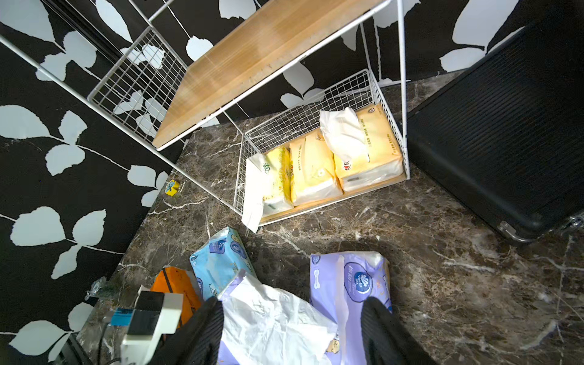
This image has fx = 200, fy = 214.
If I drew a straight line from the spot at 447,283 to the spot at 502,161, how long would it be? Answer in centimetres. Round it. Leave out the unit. 15
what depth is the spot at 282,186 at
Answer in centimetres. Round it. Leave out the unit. 37
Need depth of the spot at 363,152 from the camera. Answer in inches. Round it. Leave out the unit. 13
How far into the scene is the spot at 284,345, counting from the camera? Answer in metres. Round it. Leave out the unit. 0.22
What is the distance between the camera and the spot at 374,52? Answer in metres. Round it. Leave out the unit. 0.43
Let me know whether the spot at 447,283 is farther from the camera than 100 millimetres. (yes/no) yes
